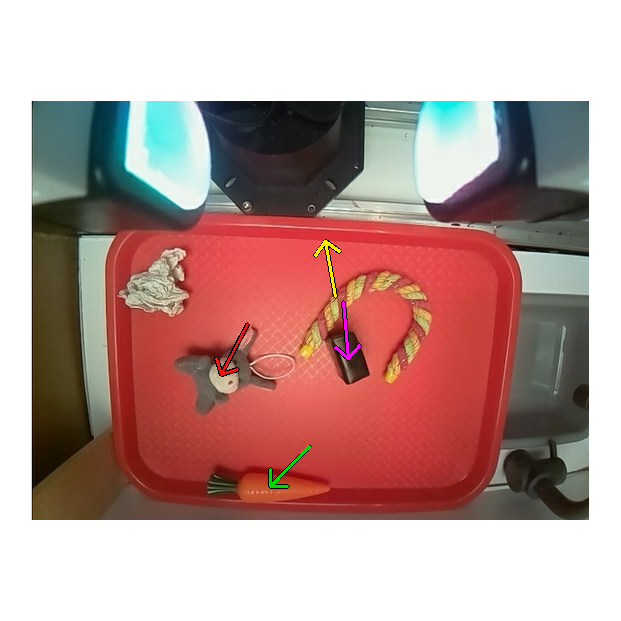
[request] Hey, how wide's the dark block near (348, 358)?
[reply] 2.6 centimetres.
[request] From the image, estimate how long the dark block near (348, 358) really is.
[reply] 4.5 centimetres.
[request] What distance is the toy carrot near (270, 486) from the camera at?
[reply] 28.8 centimetres.
